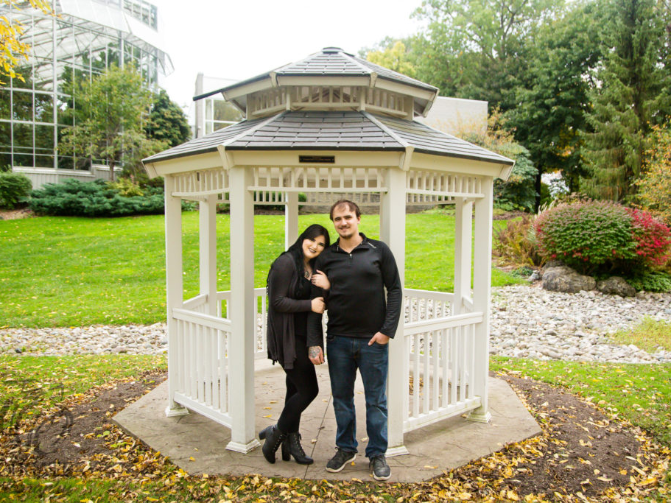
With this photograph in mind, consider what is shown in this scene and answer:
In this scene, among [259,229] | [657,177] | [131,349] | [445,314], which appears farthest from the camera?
[259,229]

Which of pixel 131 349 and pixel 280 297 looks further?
pixel 131 349

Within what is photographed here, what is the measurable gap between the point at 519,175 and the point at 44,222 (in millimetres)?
18886

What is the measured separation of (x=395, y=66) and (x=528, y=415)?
3471 centimetres

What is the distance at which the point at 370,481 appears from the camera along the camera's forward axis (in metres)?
3.52

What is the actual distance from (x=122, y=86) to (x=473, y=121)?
1595 centimetres

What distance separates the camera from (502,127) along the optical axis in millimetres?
25551

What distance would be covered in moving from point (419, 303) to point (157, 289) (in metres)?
7.86

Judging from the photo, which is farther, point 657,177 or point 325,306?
point 657,177

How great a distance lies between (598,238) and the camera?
10.9 m

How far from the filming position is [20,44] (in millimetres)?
5447

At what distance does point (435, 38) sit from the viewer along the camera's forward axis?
31.9 m

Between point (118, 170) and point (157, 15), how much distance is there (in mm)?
11604

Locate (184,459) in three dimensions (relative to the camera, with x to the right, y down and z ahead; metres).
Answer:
(-1.21, 1.68, 3.84)

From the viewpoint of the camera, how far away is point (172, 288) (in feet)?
15.5

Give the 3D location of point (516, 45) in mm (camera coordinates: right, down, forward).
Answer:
(10977, -12498, 28980)

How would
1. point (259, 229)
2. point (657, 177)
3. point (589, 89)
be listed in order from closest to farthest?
point (657, 177), point (259, 229), point (589, 89)

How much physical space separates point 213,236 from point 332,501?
3.19 meters

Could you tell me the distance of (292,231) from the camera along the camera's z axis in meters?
6.12

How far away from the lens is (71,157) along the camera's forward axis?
22.1 m

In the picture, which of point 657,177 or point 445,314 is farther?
point 657,177

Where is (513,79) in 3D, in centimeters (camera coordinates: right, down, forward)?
(987, -951, 2649)

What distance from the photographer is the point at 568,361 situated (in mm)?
7221
